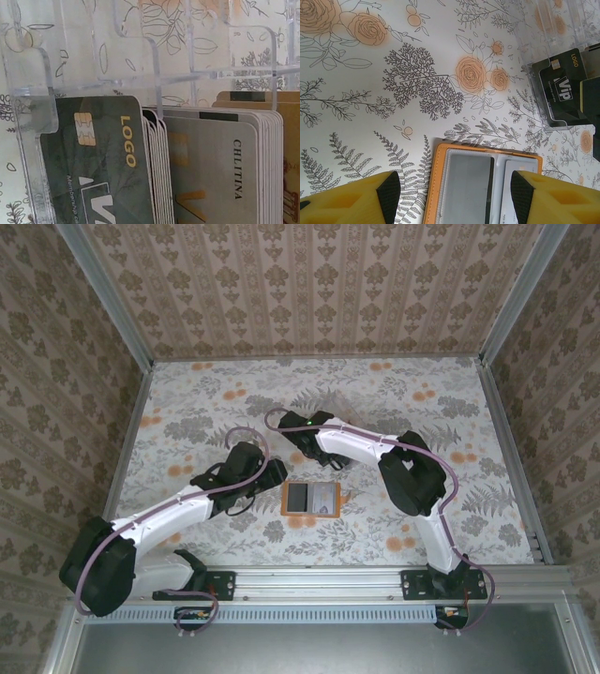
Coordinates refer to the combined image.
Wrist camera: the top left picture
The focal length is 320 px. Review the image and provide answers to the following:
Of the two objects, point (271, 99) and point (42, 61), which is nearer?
point (271, 99)

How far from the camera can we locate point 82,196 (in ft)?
0.360

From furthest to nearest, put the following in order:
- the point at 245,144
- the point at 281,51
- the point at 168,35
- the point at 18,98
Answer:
the point at 281,51
the point at 168,35
the point at 18,98
the point at 245,144

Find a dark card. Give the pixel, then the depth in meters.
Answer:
(106, 168), 0.098 meters

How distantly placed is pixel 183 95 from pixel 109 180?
8.1 cm

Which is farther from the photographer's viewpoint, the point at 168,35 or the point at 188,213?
the point at 168,35

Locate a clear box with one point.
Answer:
(134, 31)

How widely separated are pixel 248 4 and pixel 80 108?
0.136m

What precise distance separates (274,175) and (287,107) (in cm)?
2.2

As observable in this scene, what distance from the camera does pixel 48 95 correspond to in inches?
4.74

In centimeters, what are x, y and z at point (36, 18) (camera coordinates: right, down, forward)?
(-4.3, -3.6, 12.3)

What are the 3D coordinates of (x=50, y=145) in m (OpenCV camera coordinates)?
(-0.037, 0.013, 0.118)

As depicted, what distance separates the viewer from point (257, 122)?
8.2 centimetres

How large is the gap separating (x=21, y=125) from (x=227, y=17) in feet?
0.410

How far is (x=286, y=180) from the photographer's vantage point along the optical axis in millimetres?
99

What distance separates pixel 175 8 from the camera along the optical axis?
0.525 ft

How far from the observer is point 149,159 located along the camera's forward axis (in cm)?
8.8

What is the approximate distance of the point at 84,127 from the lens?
10.1 cm

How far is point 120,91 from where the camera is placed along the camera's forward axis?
0.146 metres
